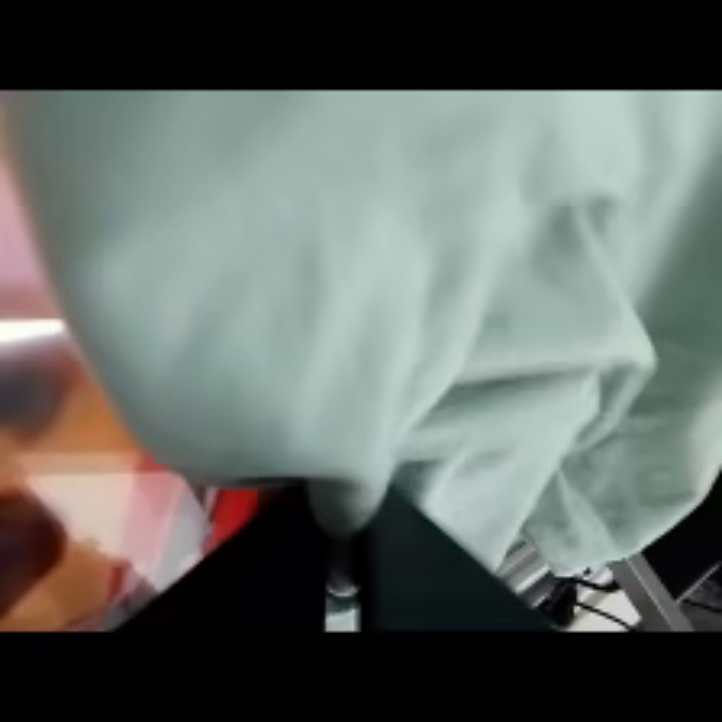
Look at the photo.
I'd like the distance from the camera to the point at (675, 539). Around 663 mm
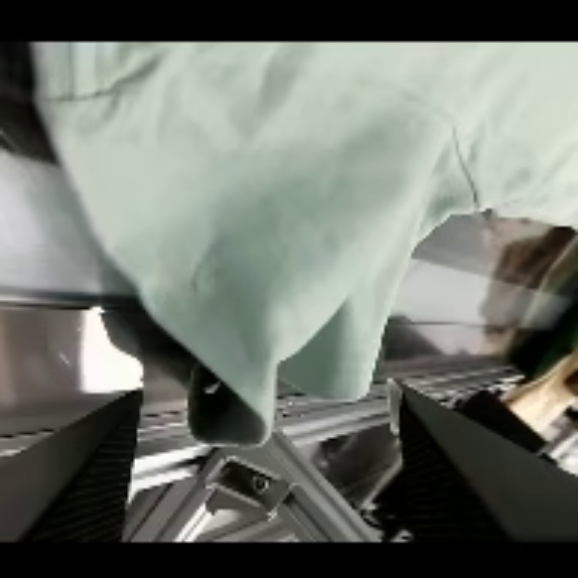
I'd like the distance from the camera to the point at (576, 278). Around 706 mm
